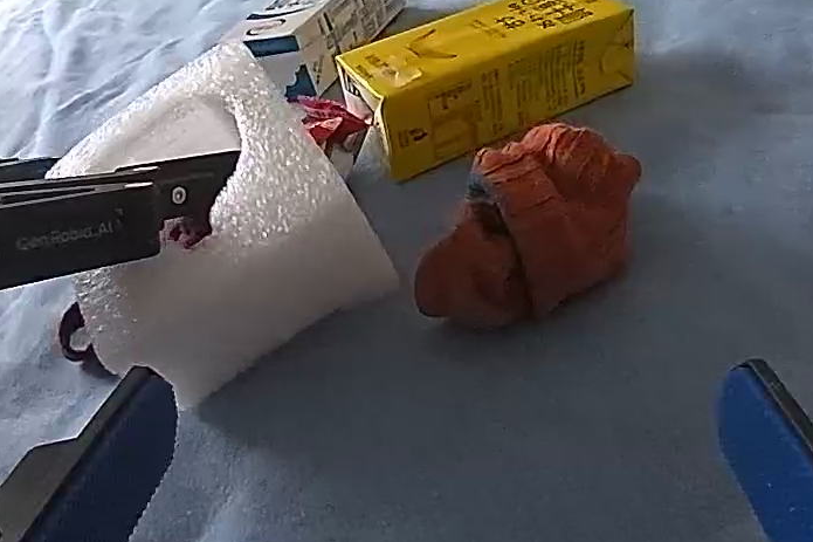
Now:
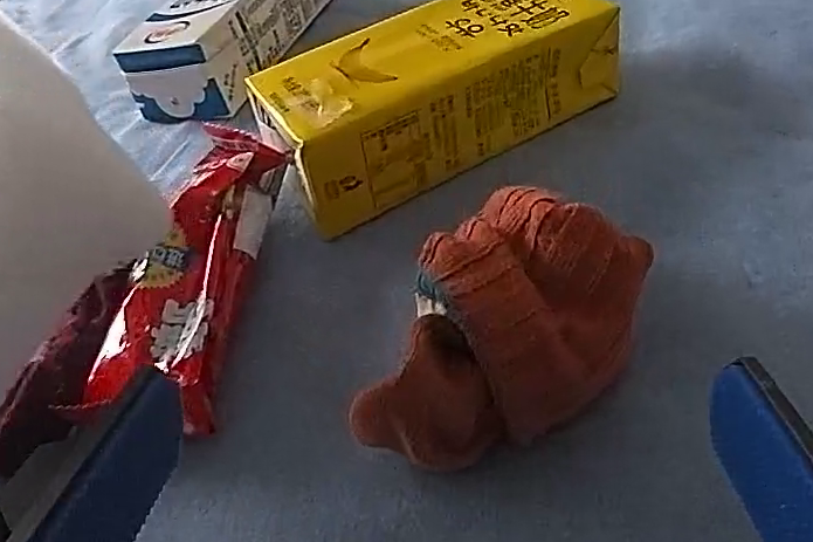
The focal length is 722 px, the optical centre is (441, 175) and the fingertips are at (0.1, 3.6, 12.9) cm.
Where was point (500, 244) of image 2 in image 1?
[527, 154]
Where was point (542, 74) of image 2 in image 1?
[570, 59]
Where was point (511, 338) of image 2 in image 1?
[533, 213]
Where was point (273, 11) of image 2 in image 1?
[353, 15]
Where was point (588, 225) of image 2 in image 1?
[592, 143]
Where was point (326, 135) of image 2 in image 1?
[401, 93]
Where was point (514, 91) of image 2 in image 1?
[547, 72]
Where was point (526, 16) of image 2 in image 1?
[558, 15]
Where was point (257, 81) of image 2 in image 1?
[346, 57]
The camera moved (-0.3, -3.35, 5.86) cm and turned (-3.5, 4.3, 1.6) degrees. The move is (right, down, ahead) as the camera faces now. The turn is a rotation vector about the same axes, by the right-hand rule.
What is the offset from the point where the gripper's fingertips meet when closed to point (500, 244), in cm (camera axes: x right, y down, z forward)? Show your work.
Same point in image 1: (527, 154)
Lens distortion: small
With the camera's turn undone = (527, 154) rotated by (3.5, -4.3, -1.6) degrees = (471, 108)
Disparity in y = 108 - 244 = -136 px
Pixels from centre = 108 - 175 = -67 px
Depth = (focal length * move down - pixels from centre * move ahead) / disparity = (722 * (-3.35) - (-67) * 5.86) / (-136) = (-2418.7 - (-392.62)) / (-136) = -2026.08 / (-136) = 14.9 cm
Right of the camera = (x - centre x) * depth / focal length = (500 - 441) * 14.9 / 722 = 1.2 cm
Down from the camera = (y - centre y) * depth / focal length = (244 - 175) * 14.9 / 722 = 1.4 cm
From the fingertips = (right, down, depth) - fingertips = (1.2, 1.4, 14.9) - (0.1, 3.6, 12.9) = (1.1, -2.2, 2.0) cm
Between the fingers? no
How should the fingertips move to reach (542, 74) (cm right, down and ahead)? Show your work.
Same point in image 1: (570, 59)
Lens distortion: small
With the camera's turn undone = (570, 59) rotated by (3.5, -4.3, -1.6) degrees = (512, 12)
Disparity in y = 12 - 74 = -62 px
Pixels from centre = 12 - 175 = -163 px
Depth = (focal length * move down - pixels from centre * move ahead) / disparity = (722 * (-3.35) - (-163) * 5.86) / (-62) = (-2418.7 - (-955.18)) / (-62) = -1463.52 / (-62) = 23.6 cm
Right of the camera = (x - centre x) * depth / focal length = (542 - 441) * 23.6 / 722 = 3.3 cm
Down from the camera = (y - centre y) * depth / focal length = (74 - 175) * 23.6 / 722 = -3.3 cm
From the fingertips = (right, down, depth) - fingertips = (3.3, -3.3, 23.6) - (0.1, 3.6, 12.9) = (3.2, -6.9, 10.7) cm
Between the fingers? no
